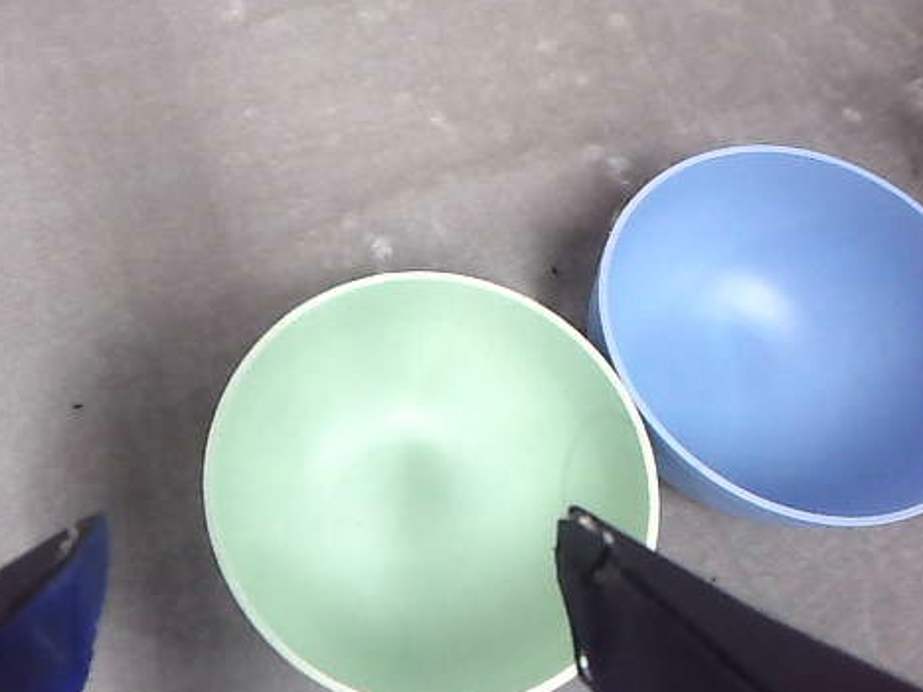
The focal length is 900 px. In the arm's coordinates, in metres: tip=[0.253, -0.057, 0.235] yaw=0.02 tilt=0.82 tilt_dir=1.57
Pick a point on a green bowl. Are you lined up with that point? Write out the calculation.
Green bowl: at (429, 487)
Spot straight below the gripper: (326, 675)
Gap right in the image ≈ 0.042 m
Gap up in the image ≈ 0.079 m
Image right, in the arm's axes = (cos(yaw), sin(yaw)) = (cos(0.02), sin(0.02)) = (1.000, 0.020)
Image up, in the arm's axes = (-sin(yaw), cos(yaw)) = (-0.020, 1.000)
Move = gap right * image right + gap up * image up = 0.042 * (1.000, 0.020) + 0.079 * (-0.020, 1.000) = (0.040, 0.080) m
Target = tip + move = (0.253, -0.057) + (0.040, 0.080) = (0.293, 0.023) m
Length of the move = sqrt(0.040^2 + 0.080^2) = 0.089 m
Lined up (within 0.02 m)? 0.089 >= 0.02, so no
